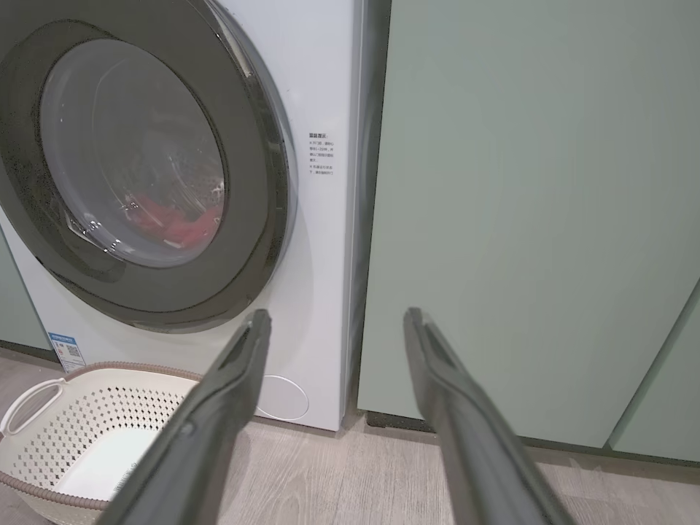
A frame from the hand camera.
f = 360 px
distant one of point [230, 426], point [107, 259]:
Point [107, 259]
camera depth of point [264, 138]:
418 millimetres
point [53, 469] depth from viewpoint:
531 millimetres
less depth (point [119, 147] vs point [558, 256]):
Point [558, 256]
